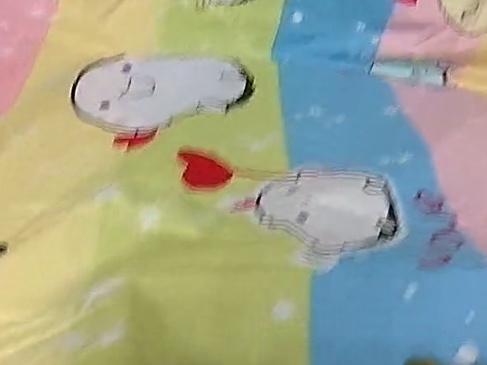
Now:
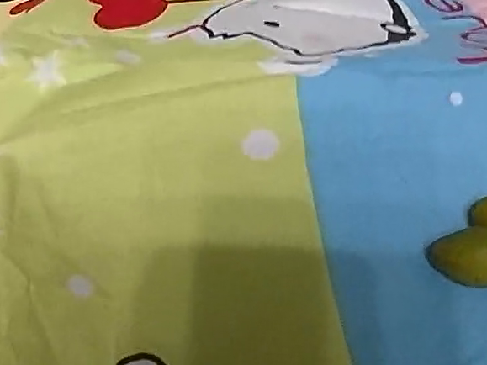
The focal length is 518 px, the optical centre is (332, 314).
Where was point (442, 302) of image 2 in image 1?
out of view
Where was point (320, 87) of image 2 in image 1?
[325, 280]
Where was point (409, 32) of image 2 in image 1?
[394, 231]
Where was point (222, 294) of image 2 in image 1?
out of view
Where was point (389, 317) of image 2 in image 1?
out of view
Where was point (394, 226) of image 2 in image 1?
out of view
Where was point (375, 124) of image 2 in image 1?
[353, 306]
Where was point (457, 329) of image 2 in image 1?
out of view
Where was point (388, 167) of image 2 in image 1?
[356, 334]
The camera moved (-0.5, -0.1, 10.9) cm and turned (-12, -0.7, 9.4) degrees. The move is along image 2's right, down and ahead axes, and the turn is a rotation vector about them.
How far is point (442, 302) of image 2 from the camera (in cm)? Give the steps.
Match in image 1: out of view, so can't triangulate
Depth ≈ 15.5 cm
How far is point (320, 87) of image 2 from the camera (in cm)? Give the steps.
Match in image 1: (325, 280)
Lens distortion: too large to triangulate
Depth ≈ 15.9 cm
